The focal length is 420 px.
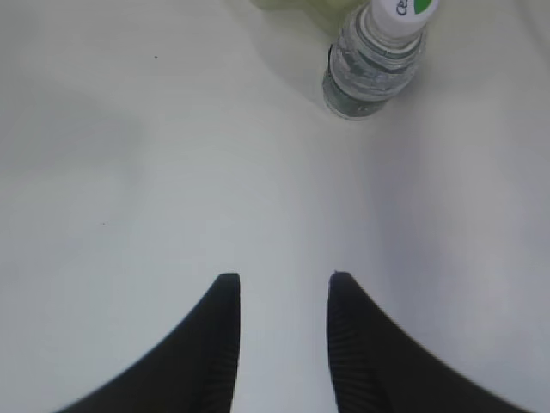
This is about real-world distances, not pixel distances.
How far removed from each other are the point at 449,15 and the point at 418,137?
11.4 cm

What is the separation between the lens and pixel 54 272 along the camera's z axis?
399 millimetres

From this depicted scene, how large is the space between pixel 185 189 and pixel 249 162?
6.6 centimetres

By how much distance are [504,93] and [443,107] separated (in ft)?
0.180

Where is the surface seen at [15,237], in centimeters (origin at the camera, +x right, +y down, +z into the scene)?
(-24.5, 4.2, 40.1)

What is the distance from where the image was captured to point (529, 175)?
1.249ft

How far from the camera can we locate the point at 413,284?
383 mm

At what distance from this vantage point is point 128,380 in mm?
69

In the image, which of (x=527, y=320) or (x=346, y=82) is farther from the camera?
(x=527, y=320)

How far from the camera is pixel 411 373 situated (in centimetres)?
7.1

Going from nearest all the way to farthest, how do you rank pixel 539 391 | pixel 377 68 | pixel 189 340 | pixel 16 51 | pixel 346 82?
1. pixel 189 340
2. pixel 377 68
3. pixel 346 82
4. pixel 539 391
5. pixel 16 51

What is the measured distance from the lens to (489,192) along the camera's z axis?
0.382 m

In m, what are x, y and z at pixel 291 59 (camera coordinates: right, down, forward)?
(0.015, -0.123, 0.394)

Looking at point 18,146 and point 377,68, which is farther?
point 18,146

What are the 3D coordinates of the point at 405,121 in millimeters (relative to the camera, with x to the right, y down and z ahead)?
(119, -64, 387)

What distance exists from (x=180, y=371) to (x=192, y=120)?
34.4cm

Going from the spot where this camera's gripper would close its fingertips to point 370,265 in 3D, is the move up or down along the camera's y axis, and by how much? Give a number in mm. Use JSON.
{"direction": "down", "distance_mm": 31}

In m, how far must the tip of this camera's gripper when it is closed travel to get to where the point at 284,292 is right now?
0.274

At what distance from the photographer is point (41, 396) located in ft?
1.298

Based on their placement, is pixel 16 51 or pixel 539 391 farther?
pixel 16 51

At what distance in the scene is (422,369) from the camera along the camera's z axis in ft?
0.239

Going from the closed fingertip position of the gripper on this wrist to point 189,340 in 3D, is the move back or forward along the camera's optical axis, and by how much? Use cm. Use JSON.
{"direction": "back", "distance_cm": 3.7}

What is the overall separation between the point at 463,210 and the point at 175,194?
0.263m

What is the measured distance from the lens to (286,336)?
0.386 m

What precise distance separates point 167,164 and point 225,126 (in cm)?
6.5

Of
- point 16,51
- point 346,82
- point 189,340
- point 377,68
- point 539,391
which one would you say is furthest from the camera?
point 16,51

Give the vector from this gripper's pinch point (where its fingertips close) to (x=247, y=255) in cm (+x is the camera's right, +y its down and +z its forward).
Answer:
(-2.9, 2.3, 27.0)
